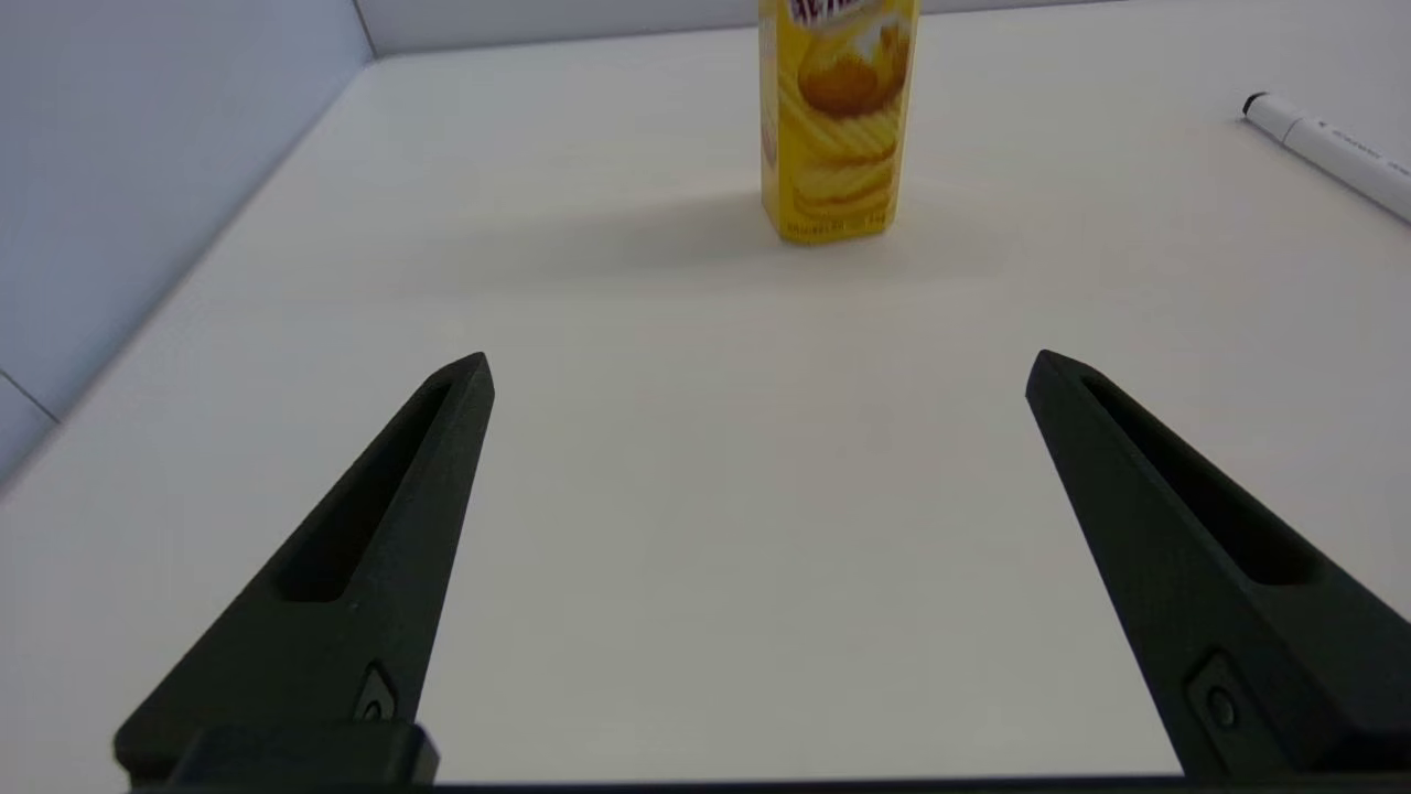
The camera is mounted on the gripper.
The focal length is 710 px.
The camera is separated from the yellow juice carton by 0.298 metres.
